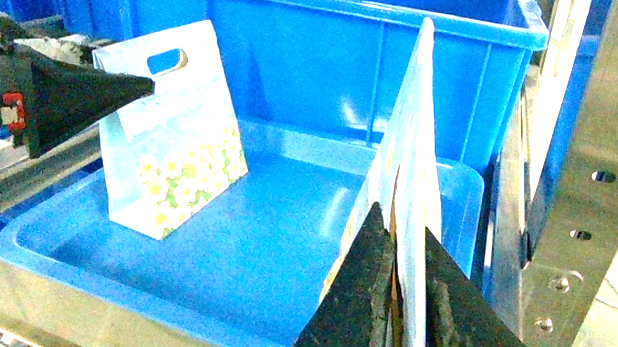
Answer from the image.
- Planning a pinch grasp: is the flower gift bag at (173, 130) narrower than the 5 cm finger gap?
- nope
